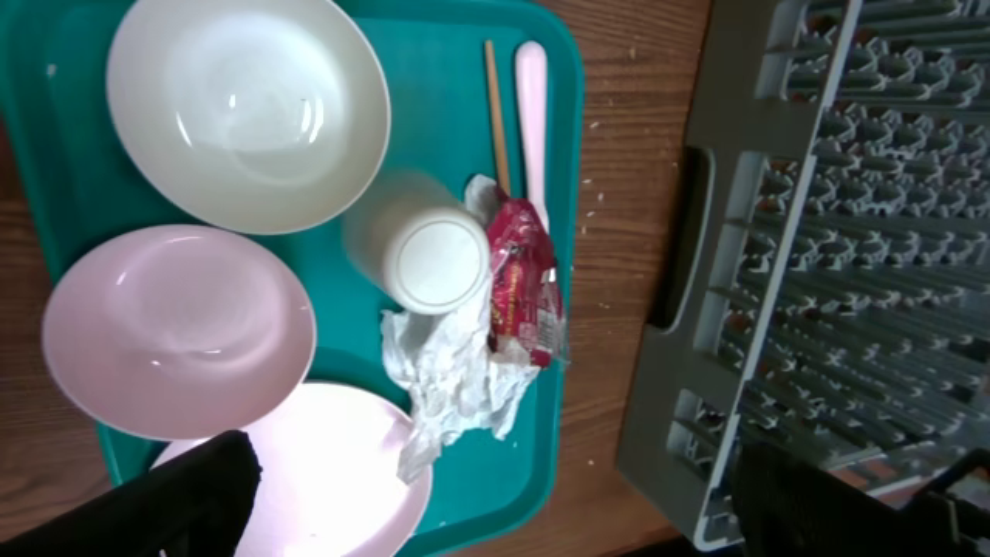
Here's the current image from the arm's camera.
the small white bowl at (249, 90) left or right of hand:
Left.
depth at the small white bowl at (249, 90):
26.2 cm.
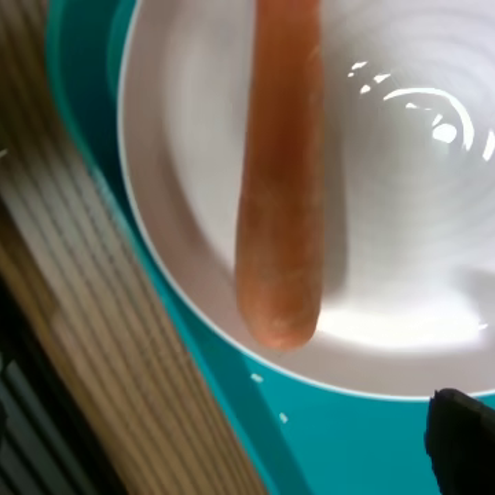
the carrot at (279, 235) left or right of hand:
Right.
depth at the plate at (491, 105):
13.7 cm.
